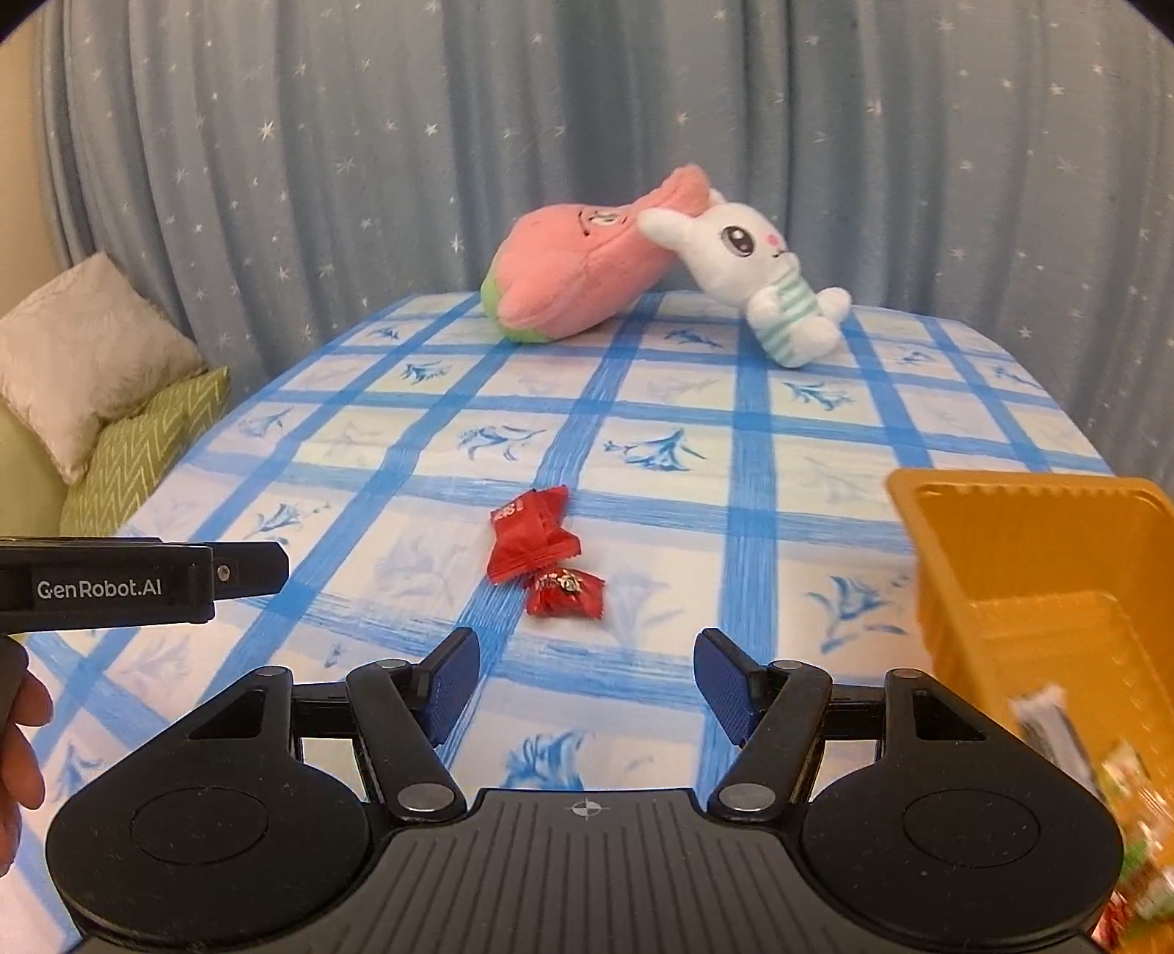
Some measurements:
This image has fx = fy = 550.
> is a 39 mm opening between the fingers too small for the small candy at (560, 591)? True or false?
False.
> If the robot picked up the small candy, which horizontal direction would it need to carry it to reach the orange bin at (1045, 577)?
right
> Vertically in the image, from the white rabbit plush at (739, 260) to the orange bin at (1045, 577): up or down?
down
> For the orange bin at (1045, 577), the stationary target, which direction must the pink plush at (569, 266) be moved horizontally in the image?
right
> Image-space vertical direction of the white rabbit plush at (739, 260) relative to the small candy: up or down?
up
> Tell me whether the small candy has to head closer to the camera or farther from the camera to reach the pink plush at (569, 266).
farther
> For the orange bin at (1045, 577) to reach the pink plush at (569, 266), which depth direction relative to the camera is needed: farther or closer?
farther
